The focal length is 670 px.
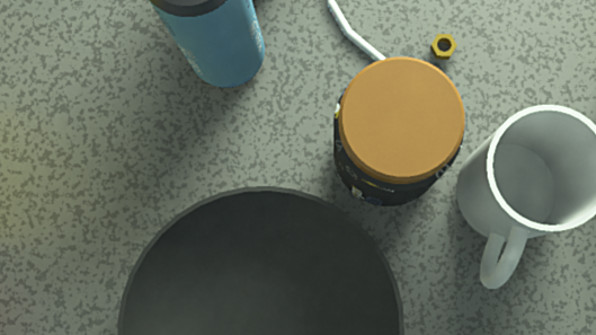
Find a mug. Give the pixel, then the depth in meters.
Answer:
[534,182], 0.456 meters

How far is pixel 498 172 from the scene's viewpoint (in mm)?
459

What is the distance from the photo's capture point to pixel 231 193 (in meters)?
0.43

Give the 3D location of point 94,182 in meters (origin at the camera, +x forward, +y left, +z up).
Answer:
(0.477, 0.140, -0.011)

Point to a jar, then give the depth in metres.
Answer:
[397,130], 0.366 metres

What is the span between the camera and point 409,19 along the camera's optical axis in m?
0.48

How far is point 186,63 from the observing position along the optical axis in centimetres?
48.8

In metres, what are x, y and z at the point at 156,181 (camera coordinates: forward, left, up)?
(0.475, 0.098, -0.010)

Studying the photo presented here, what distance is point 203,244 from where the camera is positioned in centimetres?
44.9

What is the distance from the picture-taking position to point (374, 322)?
0.43 m

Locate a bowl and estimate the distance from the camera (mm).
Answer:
(260, 331), 449 mm

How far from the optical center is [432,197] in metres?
0.46

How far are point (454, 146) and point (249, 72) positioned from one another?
166mm

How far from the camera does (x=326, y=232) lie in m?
0.44
